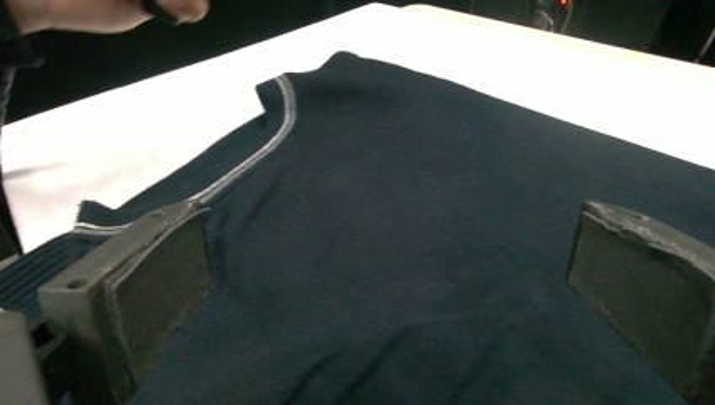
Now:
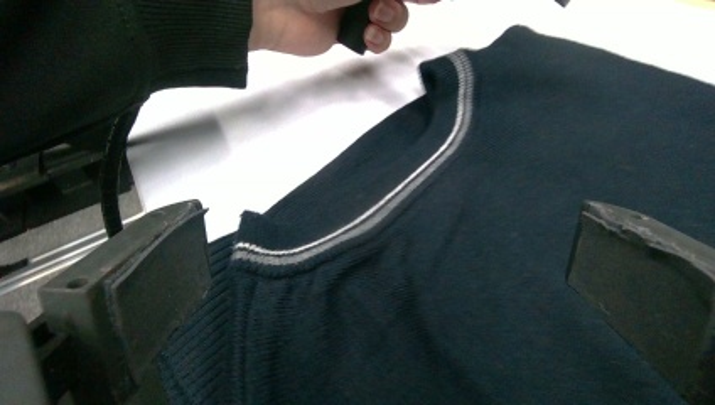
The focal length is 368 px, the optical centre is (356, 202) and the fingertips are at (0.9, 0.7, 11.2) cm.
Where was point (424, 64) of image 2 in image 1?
[258, 87]
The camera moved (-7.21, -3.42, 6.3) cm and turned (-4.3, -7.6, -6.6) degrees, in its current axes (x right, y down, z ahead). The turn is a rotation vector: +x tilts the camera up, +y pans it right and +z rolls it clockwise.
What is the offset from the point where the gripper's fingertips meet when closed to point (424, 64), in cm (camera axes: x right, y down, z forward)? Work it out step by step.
Match in image 1: (258, 87)
Lens distortion: small
With the camera's turn undone = (258, 87) rotated by (4.3, 7.6, 6.6) degrees = (322, 51)
Disparity in x = 322 - 424 = -102 px
Pixels from centre = 322 - 356 = -34 px
Depth = (focal length * move right - pixels from centre * move ahead) / disparity = (368 * (-7.21) - (-34) * 6.3) / (-102) = (-2653.28 - (-214.2)) / (-102) = -2439.08 / (-102) = 23.9 cm
Right of the camera = (x - centre x) * depth / focal length = (424 - 356) * 23.9 / 368 = 4.4 cm
Down from the camera = (y - centre y) * depth / focal length = (64 - 202) * 23.9 / 368 = -9.0 cm
Offset = (right, down, depth) - fingertips = (4.4, -9.0, 23.9) - (0.9, 0.7, 11.2) = (3.5, -9.7, 12.7) cm
If I closed now, would that point be between the fingertips? no
